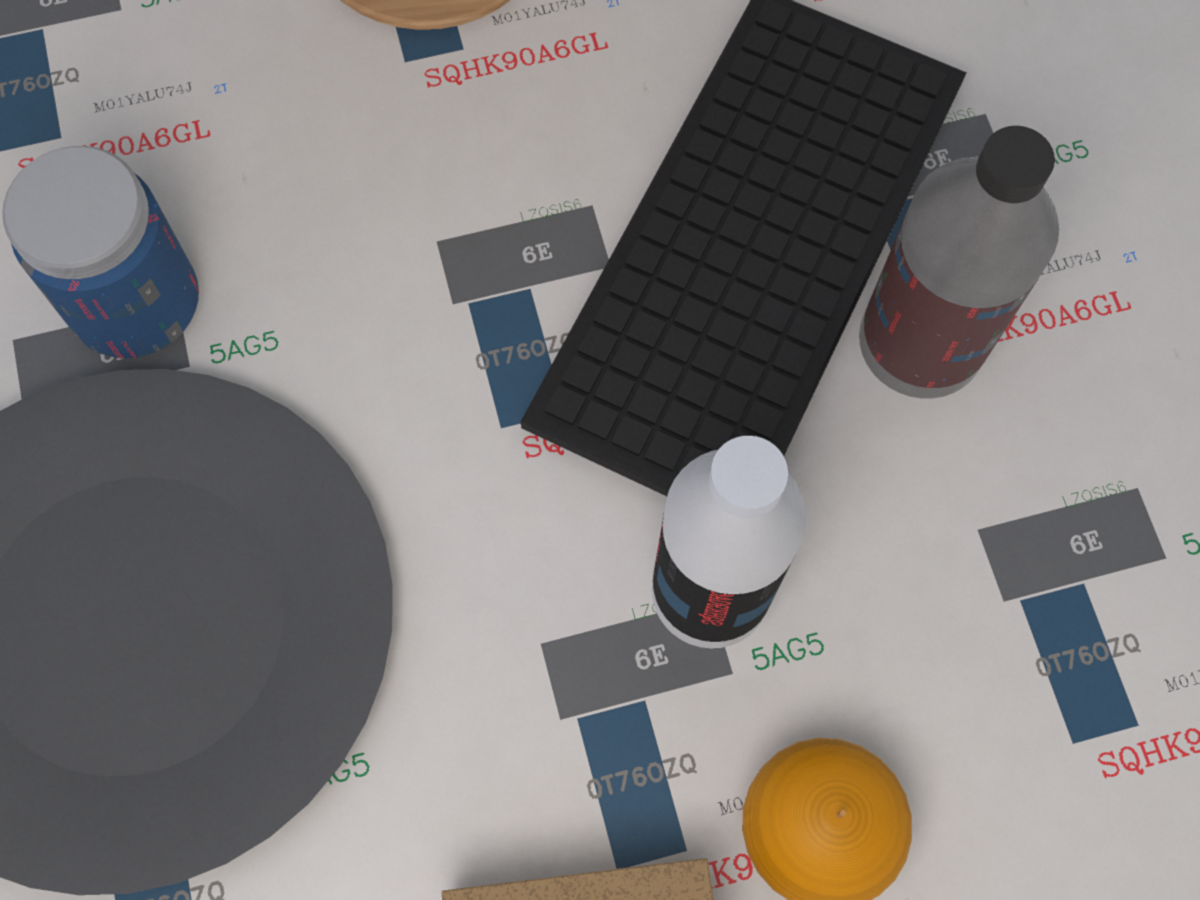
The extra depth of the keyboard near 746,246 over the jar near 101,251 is 11.0 cm.
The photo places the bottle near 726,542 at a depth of 61.3 cm.
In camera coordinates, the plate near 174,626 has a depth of 74.9 cm.
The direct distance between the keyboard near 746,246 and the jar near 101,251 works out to 33.1 cm.
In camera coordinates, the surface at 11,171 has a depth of 83.8 cm.
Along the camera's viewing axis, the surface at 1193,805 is 72.9 cm out.
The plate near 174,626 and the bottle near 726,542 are 30.1 cm apart.
